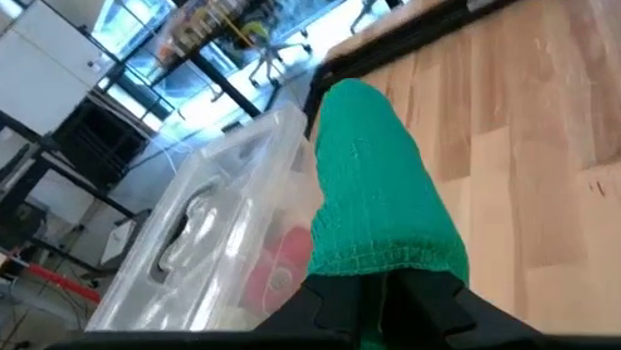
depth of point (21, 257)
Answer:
3.17 meters
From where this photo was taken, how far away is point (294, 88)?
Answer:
3.29 meters
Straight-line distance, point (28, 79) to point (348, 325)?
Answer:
4.70 meters
